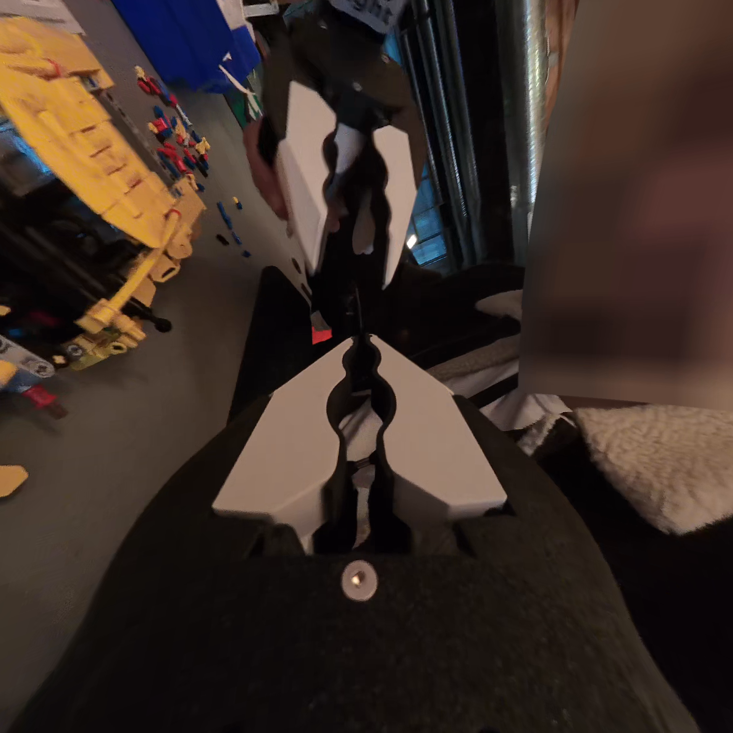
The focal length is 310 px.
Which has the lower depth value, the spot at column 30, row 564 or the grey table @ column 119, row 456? the spot at column 30, row 564
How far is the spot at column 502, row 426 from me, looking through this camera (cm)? 30.7 centimetres
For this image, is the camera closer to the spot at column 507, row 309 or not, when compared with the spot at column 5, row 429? no
